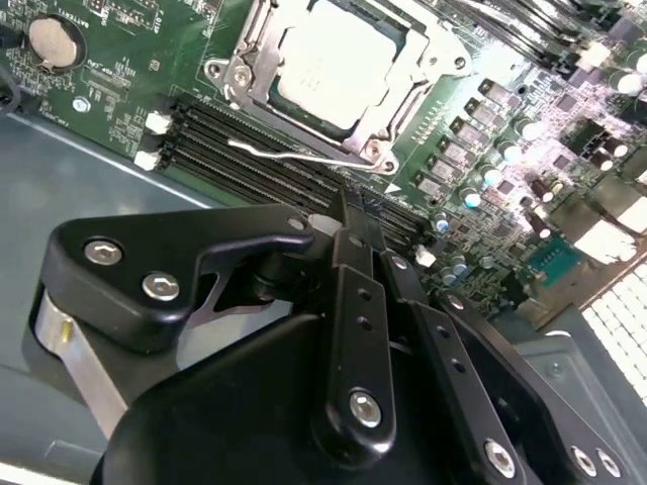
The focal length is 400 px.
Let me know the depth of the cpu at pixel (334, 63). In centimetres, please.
Around 17.0 cm.
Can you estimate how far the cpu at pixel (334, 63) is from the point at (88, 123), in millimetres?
Around 126 mm.
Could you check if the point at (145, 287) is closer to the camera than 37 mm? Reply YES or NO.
NO.
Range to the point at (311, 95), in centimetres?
Around 17.8 cm.
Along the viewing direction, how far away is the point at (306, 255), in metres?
Around 0.111 m.
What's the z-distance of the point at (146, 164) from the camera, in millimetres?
Around 189 mm.
